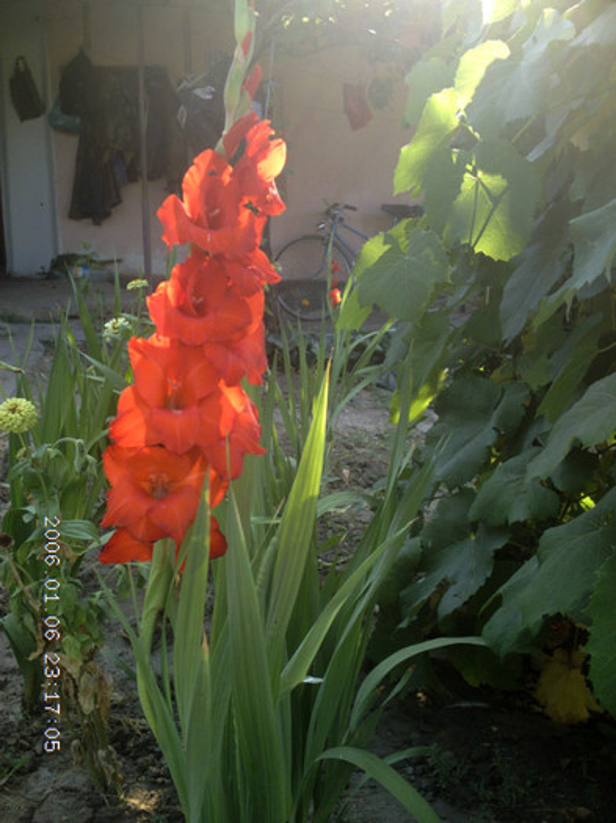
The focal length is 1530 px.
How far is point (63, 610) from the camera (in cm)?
163.7
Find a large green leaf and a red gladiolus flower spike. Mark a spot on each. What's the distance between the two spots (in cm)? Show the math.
Large green leaf: at (295, 533), depth ≈ 147.5 cm
Red gladiolus flower spike: at (199, 350), depth ≈ 140.1 cm
Difference in the image plane ≈ 19.4 cm
Depth difference = 147.5 - 140.1 = 7.4 cm
Straight-line distance = √(difference in the image plane² + depth difference²) = √(19.4² + 7.4²) = 20.8 cm
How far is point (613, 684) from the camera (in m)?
1.504
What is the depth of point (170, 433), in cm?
139.4
